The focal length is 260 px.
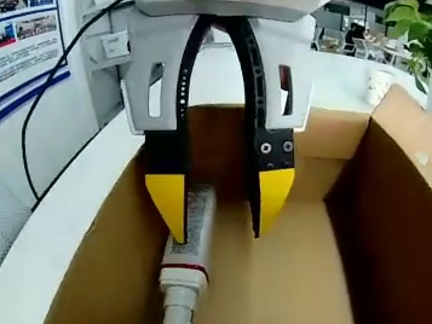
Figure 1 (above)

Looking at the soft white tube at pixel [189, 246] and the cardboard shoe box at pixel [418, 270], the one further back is the soft white tube.
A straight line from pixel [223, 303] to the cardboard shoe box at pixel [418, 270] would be 119 mm long.
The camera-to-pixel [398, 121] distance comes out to 174 mm.
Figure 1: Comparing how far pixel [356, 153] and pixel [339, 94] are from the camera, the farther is pixel [339, 94].
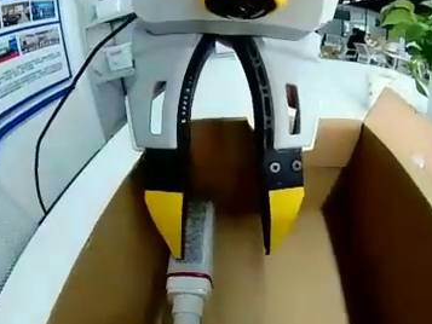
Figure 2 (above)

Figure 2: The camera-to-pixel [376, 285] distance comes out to 123 mm.
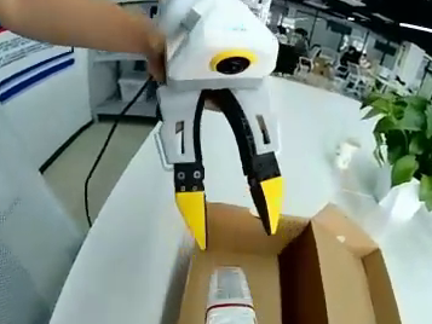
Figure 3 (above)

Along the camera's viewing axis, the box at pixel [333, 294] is 245 mm out.
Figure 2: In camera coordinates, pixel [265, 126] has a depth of 131 mm.
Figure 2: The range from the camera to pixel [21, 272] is 191 mm.
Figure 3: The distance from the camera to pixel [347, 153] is 639 mm.
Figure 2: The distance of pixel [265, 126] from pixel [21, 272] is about 267 mm.
